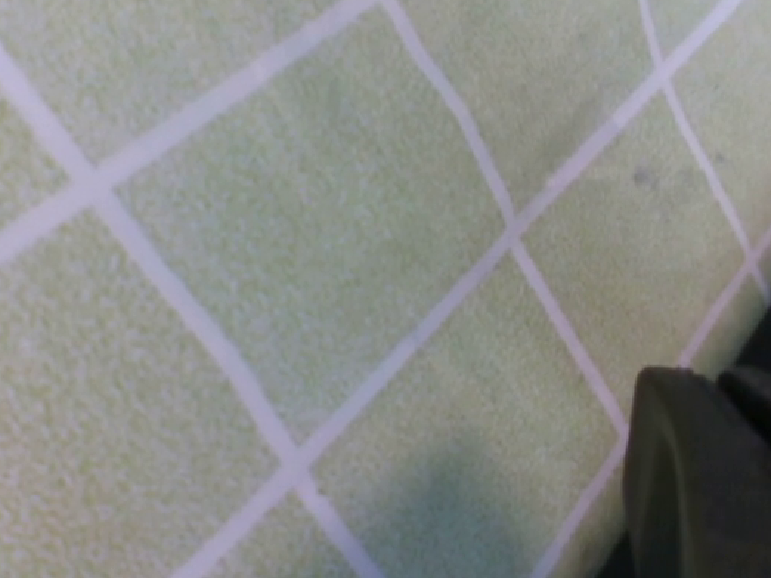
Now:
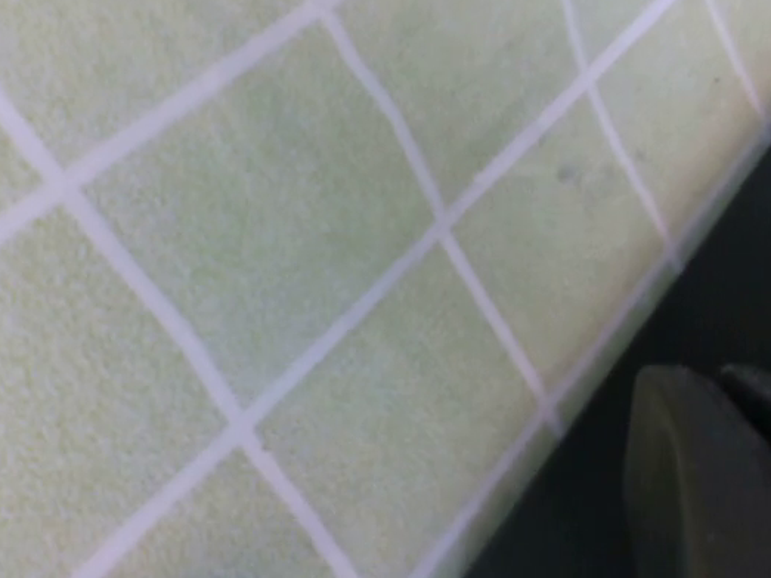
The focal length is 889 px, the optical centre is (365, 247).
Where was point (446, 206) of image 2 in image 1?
[517, 211]
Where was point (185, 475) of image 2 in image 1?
[232, 524]
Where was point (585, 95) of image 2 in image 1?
[661, 92]
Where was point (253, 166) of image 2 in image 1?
[307, 166]
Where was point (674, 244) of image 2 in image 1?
[756, 255]
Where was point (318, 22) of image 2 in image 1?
[378, 7]
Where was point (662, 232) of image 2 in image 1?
[743, 242]
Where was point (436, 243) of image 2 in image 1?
[507, 252]
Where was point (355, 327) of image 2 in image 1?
[419, 350]
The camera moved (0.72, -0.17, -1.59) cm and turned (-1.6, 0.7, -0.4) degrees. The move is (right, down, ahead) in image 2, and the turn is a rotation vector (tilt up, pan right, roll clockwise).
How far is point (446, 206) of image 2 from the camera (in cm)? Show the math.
Match in image 1: (517, 211)
Lens distortion: small
Without the rotation = (517, 211) rotated by (1.6, -0.7, 0.4) degrees = (506, 187)
Parallax in x = 506 - 446 = 60 px
Pixels from centre = 506 - 365 = 141 px
Depth = (focal length * move right - pixels from centre * move ahead) / parallax = (889 * 0.72 - 141 * (-1.59)) / 60 = (640.08 - (-224.19)) / 60 = 864.27 / 60 = 14.4 cm
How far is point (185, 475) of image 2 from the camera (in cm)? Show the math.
Match in image 1: (232, 524)
Lens distortion: small
Without the rotation = (232, 524) rotated by (1.6, -0.7, 0.4) degrees = (220, 497)
Parallax in x = 220 - 185 = 35 px
Pixels from centre = 220 - 365 = -145 px
Depth = (focal length * move right - pixels from centre * move ahead) / parallax = (889 * 0.72 - (-145) * (-1.59)) / 35 = (640.08 - 230.55) / 35 = 409.53 / 35 = 11.7 cm
